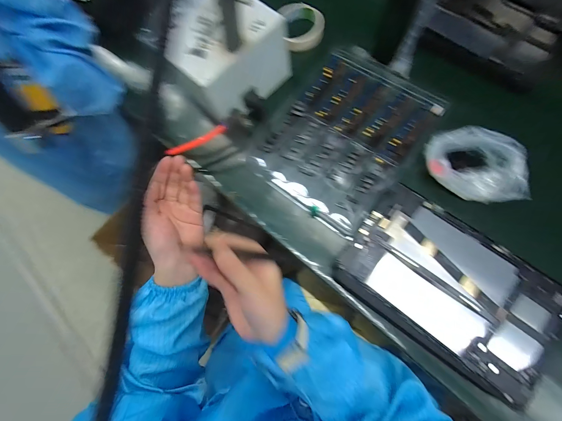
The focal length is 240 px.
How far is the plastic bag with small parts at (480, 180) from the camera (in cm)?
32.2
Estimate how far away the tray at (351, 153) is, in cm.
38.7
